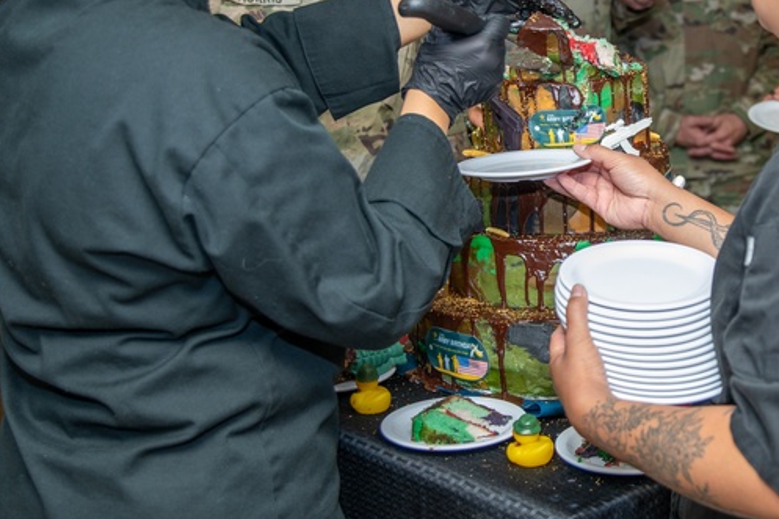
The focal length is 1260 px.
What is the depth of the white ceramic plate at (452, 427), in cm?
200.2
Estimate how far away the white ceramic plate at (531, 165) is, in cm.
196.6
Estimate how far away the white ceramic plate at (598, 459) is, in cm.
186.1
